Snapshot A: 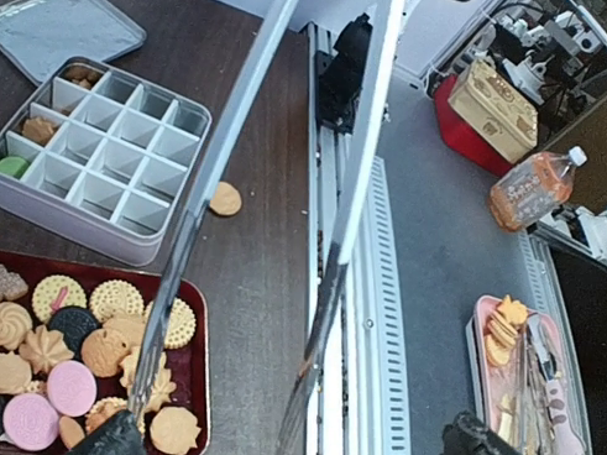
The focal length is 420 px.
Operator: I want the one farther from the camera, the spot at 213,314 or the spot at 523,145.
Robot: the spot at 523,145
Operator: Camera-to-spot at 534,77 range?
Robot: 121.8 cm
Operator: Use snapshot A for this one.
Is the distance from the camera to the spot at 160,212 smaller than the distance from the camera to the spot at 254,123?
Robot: yes
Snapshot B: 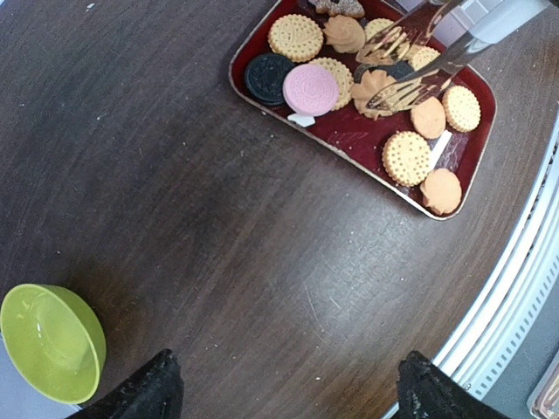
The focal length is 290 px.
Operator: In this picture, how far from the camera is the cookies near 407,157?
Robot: 23.6 cm
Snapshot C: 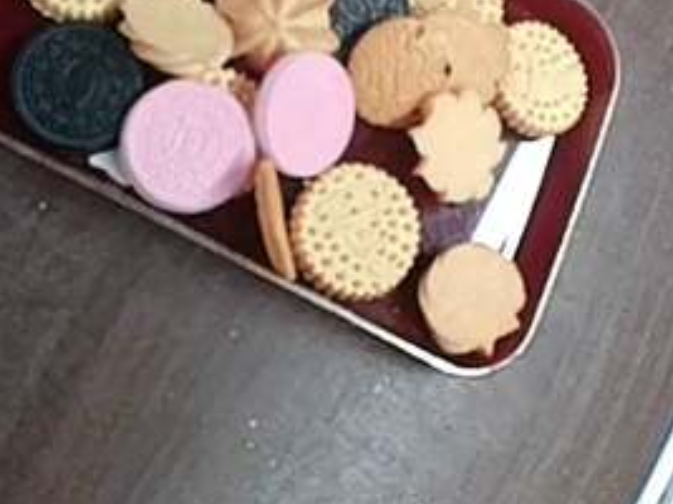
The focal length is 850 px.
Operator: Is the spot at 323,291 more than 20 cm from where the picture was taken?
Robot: yes
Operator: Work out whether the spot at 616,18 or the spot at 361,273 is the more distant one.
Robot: the spot at 616,18
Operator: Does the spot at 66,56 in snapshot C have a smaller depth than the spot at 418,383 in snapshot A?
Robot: yes
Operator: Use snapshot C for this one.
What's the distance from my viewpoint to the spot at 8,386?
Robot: 26.8 cm
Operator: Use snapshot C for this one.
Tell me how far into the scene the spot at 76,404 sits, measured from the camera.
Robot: 27.5 cm
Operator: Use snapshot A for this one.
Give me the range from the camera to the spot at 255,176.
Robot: 49.6 cm
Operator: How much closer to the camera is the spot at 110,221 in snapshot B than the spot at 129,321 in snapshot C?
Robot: 5.9 cm
